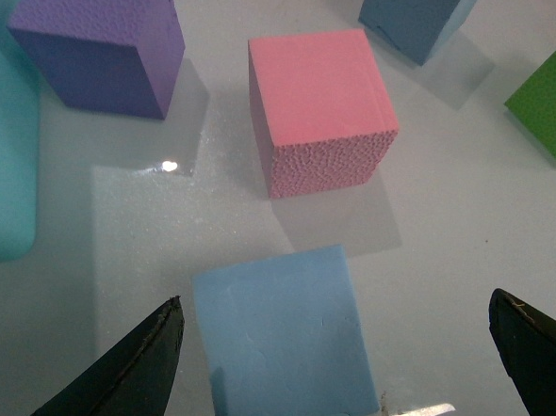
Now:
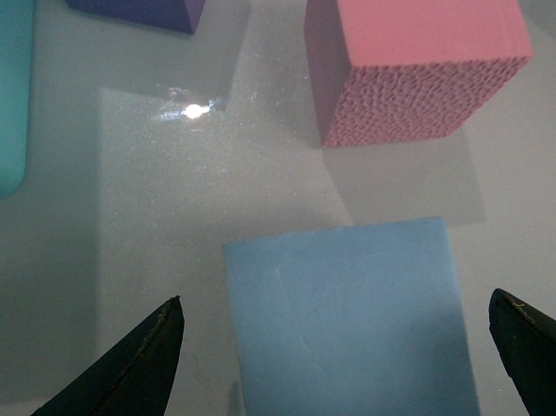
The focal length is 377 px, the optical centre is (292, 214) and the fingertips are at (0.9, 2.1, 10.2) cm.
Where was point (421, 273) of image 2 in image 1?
[327, 284]
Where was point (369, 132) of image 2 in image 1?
[303, 185]
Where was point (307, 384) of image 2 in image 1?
[252, 364]
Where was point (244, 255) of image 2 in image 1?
[205, 281]
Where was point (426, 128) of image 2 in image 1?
[346, 179]
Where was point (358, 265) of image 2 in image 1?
[284, 282]
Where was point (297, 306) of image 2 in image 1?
[243, 312]
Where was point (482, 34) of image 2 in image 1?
[364, 116]
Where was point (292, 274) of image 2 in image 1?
[238, 291]
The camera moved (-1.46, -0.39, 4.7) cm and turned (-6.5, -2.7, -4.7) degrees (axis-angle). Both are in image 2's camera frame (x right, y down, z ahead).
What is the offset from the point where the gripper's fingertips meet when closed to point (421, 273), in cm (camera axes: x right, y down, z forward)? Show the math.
In image 1: (327, 284)
Lens distortion: small
With the camera's turn undone = (327, 284) rotated by (6.5, 2.7, 4.7) degrees = (340, 244)
Shift in x = 340 − 421 = -81 px
Pixels from centre = 340 − 292 = 48 px
Depth = (focal length × move right − pixels from centre × move ahead) / shift = (377 × (-1.46) − 48 × 4.7) / (-81) = (-550.42 − 225.6) / (-81) = -776.02 / (-81) = 9.6 cm
Right of the camera = (x − centre x) × depth / focal length = (421 − 292) × 9.6 / 377 = 3.3 cm
Down from the camera = (y − centre y) × depth / focal length = (273 − 214) × 9.6 / 377 = 1.5 cm
Offset = (right, down, depth) − fingertips = (3.3, 1.5, 9.6) − (0.9, 2.1, 10.2) = (2.4, -0.6, -0.6) cm
Is that point where the fingertips would close? maybe
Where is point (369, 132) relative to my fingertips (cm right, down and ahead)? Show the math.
In image 1: (303, 185)
Lens distortion: small
With the camera's turn undone = (303, 185) rotated by (6.5, 2.7, 4.7) degrees = (325, 143)
Shift in x = 325 − 369 = -44 px
Pixels from centre = 325 − 292 = 33 px
Depth = (focal length × move right − pixels from centre × move ahead) / shift = (377 × (-1.46) − 33 × 4.7) / (-44) = (-550.42 − 155.1) / (-44) = -705.52 / (-44) = 16.0 cm
Right of the camera = (x − centre x) × depth / focal length = (369 − 292) × 16.0 / 377 = 3.3 cm
Down from the camera = (y − centre y) × depth / focal length = (132 − 214) × 16.0 / 377 = -3.5 cm
Offset = (right, down, depth) − fingertips = (3.3, -3.5, 16.0) − (0.9, 2.1, 10.2) = (2.4, -5.6, 5.8) cm
Is that point where the fingertips would close? no
